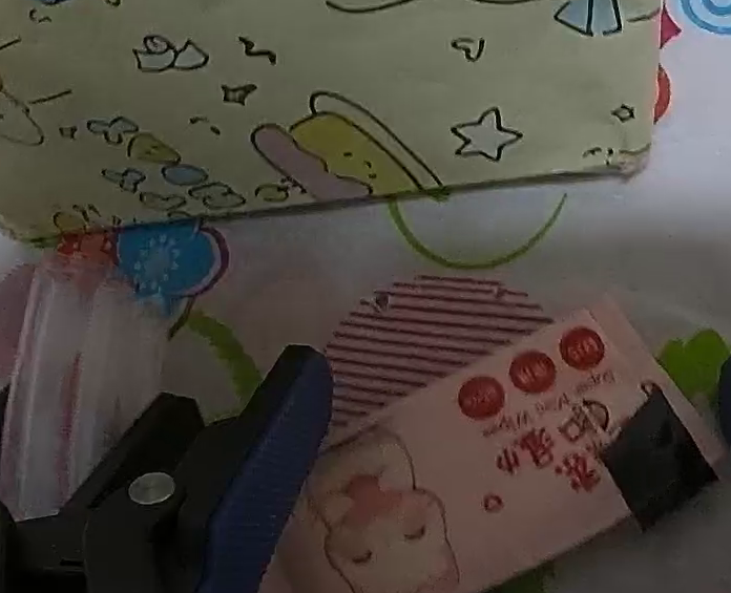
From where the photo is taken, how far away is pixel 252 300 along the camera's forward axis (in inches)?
6.14

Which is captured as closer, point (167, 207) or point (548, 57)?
point (548, 57)

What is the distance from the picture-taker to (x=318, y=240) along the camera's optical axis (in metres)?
0.157

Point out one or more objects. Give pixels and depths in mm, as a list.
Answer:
- pink wipes pack (487,479): 111 mm

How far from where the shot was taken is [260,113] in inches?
4.76

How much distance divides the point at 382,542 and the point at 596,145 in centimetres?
8.8

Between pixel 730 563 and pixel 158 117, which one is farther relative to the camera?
pixel 158 117

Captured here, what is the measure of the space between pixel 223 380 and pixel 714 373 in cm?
10.7

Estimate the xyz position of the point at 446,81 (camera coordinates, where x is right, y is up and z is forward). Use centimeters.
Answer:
(1.4, 3.8, 10.9)

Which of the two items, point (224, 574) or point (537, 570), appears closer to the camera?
point (224, 574)

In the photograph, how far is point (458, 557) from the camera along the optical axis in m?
0.107

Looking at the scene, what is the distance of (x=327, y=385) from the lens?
4.69 inches

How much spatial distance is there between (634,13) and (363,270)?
0.083 m

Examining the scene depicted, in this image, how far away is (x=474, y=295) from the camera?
0.137 metres

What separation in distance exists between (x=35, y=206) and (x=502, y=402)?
135mm

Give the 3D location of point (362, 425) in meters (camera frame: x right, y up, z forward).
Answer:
(-0.001, -0.025, 0.124)

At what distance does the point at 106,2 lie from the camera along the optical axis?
9.6cm

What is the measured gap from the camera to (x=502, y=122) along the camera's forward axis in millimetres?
118
